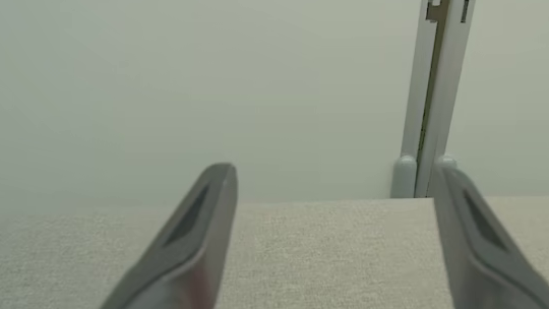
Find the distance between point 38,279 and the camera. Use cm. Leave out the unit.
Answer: 34.4
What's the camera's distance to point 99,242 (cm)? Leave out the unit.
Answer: 38.2
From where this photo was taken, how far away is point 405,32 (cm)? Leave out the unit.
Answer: 73.9
